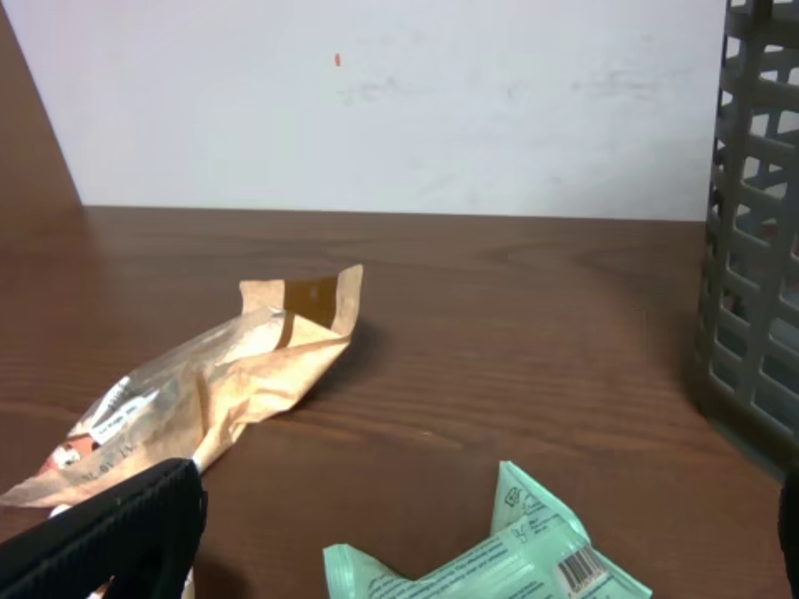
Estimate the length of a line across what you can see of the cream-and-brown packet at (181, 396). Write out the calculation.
Physical size ~ 6.5 cm
Opposite edges: (153, 362), (225, 450)
Size in pixels = sqrt((225 - 153)**2 + (450 - 362)**2) = 114 px
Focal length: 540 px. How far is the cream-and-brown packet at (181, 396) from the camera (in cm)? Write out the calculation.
Distance from the camera = focal length * physical size / size in pixels = 540 * 6.5 / 114 = 30.8 cm
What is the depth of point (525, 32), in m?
0.520
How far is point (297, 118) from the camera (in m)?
0.588
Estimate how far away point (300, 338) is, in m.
0.334
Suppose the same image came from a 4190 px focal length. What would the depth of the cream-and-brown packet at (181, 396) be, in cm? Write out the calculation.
Distance from the camera = focal length * physical size / size in pixels = 4190 * 6.5 / 114 = 238.9 cm
